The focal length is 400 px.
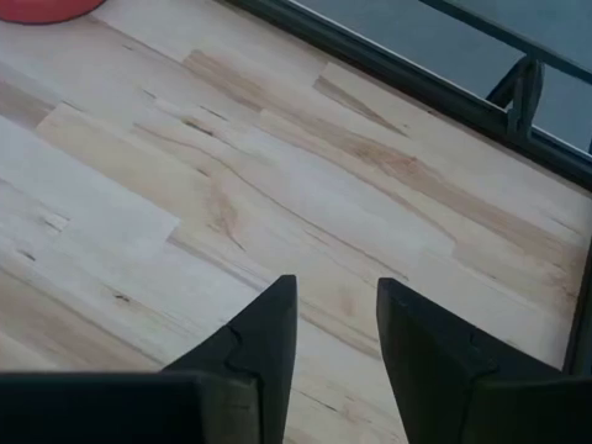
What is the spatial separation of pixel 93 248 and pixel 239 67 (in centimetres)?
21.4

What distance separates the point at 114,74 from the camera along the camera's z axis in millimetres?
367

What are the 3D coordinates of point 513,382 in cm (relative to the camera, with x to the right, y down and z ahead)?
(2.9, 2.1, 5.2)

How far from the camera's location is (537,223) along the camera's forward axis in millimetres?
366

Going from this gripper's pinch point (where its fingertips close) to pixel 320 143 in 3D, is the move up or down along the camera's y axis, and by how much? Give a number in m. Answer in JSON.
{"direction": "up", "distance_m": 0.091}

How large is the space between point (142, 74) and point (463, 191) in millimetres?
316

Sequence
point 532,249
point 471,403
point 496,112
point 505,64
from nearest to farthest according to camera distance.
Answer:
point 471,403, point 532,249, point 496,112, point 505,64

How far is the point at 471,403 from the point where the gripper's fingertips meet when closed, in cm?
5.4

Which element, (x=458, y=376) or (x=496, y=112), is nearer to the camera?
(x=458, y=376)

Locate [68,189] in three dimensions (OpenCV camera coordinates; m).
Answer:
(-0.182, -0.026, 0.320)

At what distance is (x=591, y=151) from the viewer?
153.8 cm

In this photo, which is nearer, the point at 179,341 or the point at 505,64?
the point at 179,341

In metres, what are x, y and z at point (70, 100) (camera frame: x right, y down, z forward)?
(-0.197, -0.106, 0.351)

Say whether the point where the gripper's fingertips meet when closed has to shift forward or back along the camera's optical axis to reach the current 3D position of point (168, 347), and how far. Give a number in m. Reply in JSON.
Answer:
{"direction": "forward", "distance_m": 0.176}

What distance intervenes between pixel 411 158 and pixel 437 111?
0.066 meters

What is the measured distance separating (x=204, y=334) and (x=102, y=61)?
26.8 cm

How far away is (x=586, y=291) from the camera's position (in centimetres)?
34.0

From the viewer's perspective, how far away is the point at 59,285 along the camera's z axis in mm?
291

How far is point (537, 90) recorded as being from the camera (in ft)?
1.199

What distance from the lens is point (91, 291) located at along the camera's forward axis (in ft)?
0.960

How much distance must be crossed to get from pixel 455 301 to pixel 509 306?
4.8cm

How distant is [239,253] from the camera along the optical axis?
31.8 cm

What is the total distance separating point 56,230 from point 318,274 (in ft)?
0.675

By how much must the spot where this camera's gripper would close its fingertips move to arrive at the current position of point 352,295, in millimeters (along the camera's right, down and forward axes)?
(33, 39, 209)

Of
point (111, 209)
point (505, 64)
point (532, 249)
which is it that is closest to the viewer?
point (111, 209)

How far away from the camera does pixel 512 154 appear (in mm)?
392
